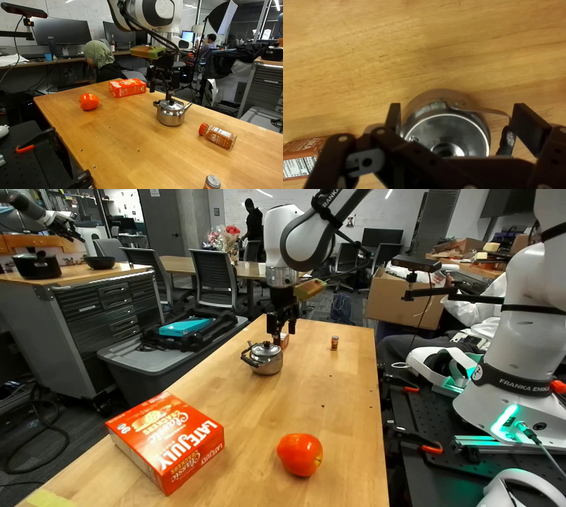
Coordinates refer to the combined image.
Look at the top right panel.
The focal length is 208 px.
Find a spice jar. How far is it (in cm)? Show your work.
Pixel: (294, 155)
Opposite edges: (298, 139), (304, 178)
Apparent span = sqrt((304 - 298)^2 + (178 - 139)^2) = 39 px
Physical span ≈ 5.6 cm
Distance from the camera = focal length * physical span / apparent span = 208 * 5.6 / 39 = 29.9 cm
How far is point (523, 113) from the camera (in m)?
0.145
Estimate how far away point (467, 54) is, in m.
0.270
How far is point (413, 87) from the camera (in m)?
0.285
